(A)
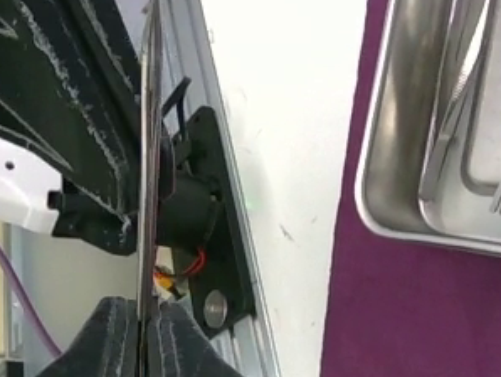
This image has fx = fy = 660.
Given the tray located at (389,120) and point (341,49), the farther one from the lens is point (341,49).
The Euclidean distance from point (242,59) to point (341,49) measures 12.0 cm.
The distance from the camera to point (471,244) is 31.7 cm.
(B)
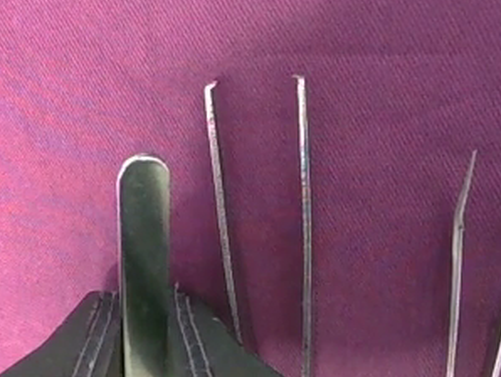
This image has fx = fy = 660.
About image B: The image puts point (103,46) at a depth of 12.9 cm.
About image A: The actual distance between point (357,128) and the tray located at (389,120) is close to 5.8 cm.
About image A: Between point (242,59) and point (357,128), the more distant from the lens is point (242,59).
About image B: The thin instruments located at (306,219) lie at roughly 13.3 cm from the camera.
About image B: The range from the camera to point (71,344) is 10.3 cm.
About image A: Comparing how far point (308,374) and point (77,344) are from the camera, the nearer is point (77,344).
